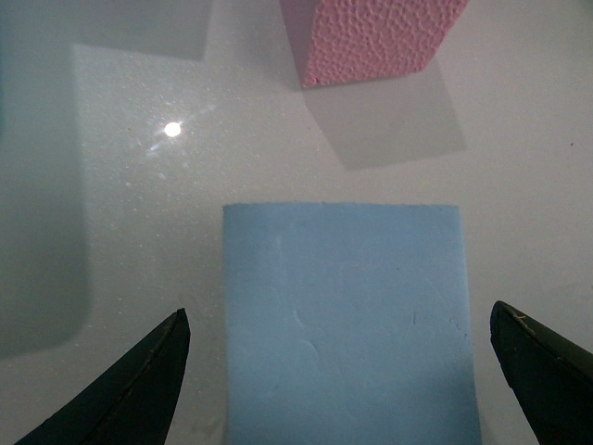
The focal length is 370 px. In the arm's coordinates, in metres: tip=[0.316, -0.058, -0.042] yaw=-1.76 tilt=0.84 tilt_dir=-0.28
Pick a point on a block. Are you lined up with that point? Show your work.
Block: pixel (348, 347)
Where the gripper would land if it went straight down: (328, 305)
Offset right in the picture ~ 0.001 m
Offset up in the picture ~ -0.010 m
Picture right, in the arm's axes = (cos(yaw), sin(yaw)) = (cos(-1.76), sin(-1.76)) = (-0.188, -0.982)
Picture up, in the arm's axes = (-sin(yaw), cos(yaw)) = (0.982, -0.188)
Move = offset right * picture right + offset up * picture up = 0.001 * (-0.188, -0.982) + (-0.010) * (0.982, -0.188) = (-0.010, 0.001) m
Goal = tip + move = (0.316, -0.058) + (-0.010, 0.001) = (0.306, -0.057) m
Distance to move = sqrt((-0.010)**2 + 0.001**2) = 0.010 m
Lined up (within 0.02 m)? 0.010 < 0.02, so yes
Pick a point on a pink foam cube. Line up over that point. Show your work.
Pink foam cube: pixel (345, 41)
Where the gripper would land if it went straight down: (328, 305)
Offset right in the picture ~ 0.010 m
Offset up in the picture ~ 0.104 m
Picture right, in the arm's axes = (cos(yaw), sin(yaw)) = (cos(-1.76), sin(-1.76)) = (-0.188, -0.982)
Picture up, in the arm's axes = (-sin(yaw), cos(yaw)) = (0.982, -0.188)
Move = offset right * picture right + offset up * picture up = 0.010 * (-0.188, -0.982) + 0.104 * (0.982, -0.188) = (0.100, -0.029) m
Goal = tip + move = (0.316, -0.058) + (0.100, -0.029) = (0.416, -0.087) m
Distance to move = sqrt(0.100**2 + (-0.029)**2) = 0.104 m
Lined up already (within 0.02 m)? 0.104 >= 0.02, so no
